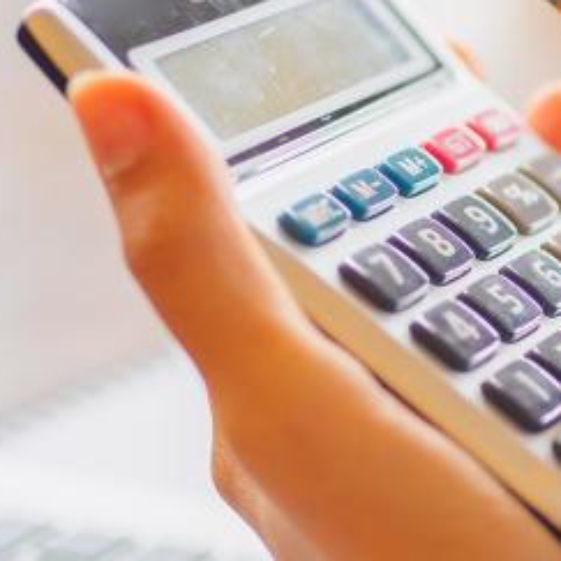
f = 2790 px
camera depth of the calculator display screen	0.531 m
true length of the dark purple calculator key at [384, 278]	0.015 m
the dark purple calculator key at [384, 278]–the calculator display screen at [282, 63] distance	0.063 m
